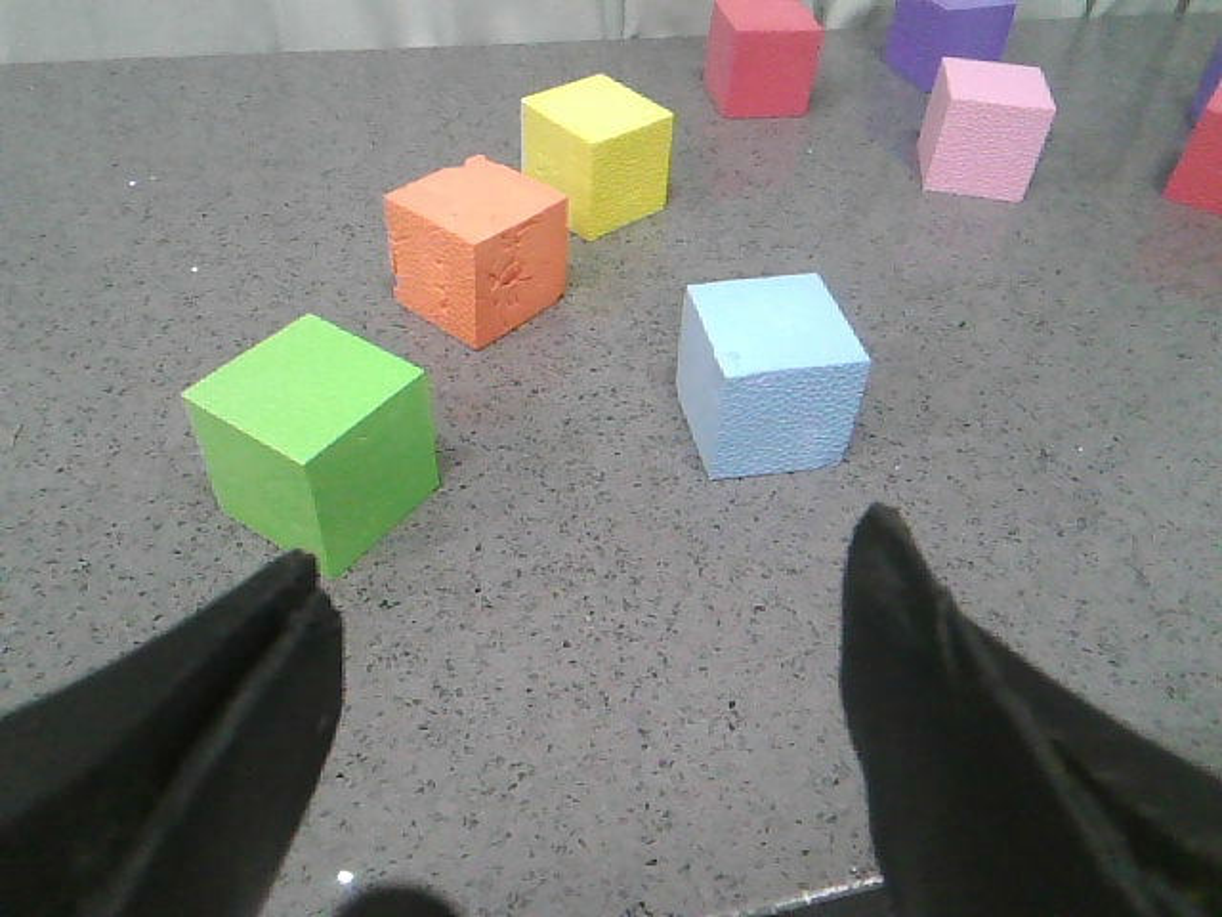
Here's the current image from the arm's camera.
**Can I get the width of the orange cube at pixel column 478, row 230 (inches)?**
3.3

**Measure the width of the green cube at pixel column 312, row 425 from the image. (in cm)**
9.1

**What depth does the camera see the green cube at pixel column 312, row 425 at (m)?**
0.320

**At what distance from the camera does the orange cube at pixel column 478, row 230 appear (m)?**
0.417

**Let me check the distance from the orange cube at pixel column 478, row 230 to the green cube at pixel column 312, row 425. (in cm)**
13.6

